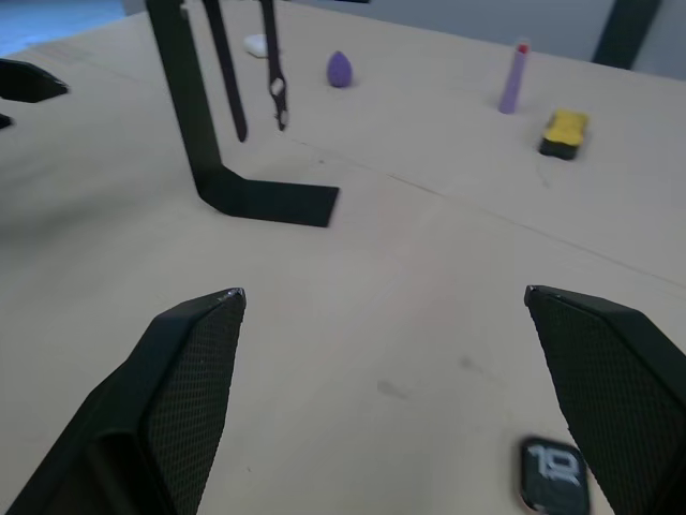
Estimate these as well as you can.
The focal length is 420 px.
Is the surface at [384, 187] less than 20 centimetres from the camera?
no

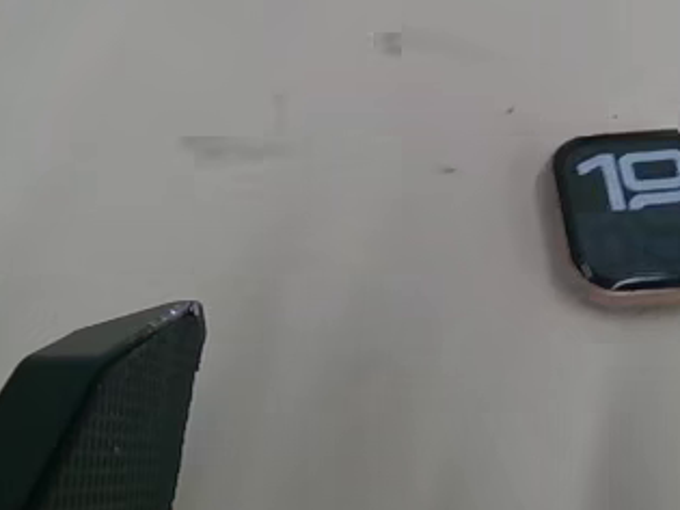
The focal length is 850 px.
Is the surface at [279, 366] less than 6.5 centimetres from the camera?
no

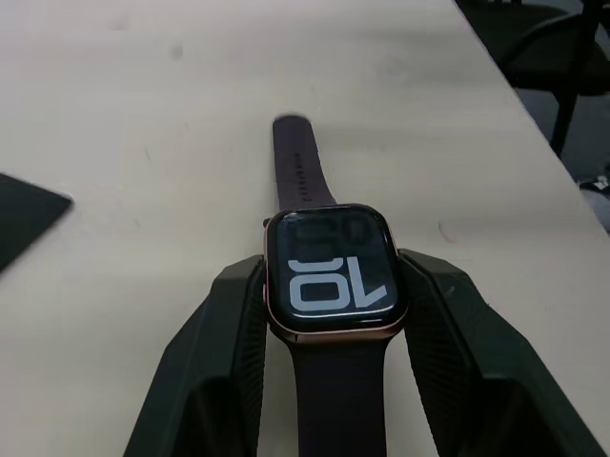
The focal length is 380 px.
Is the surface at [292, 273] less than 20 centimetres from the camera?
yes

